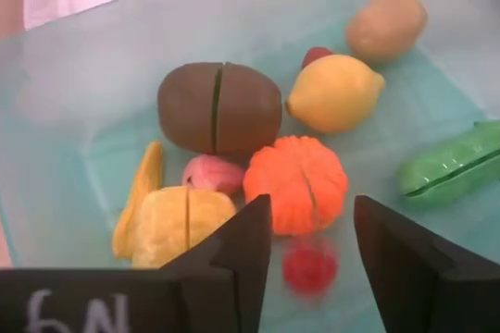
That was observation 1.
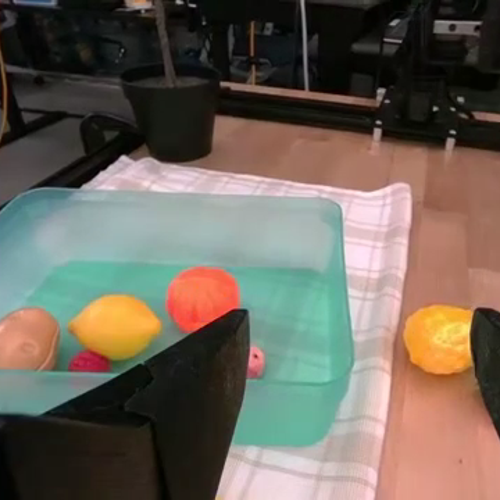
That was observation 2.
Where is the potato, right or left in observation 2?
left
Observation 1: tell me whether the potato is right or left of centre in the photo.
right
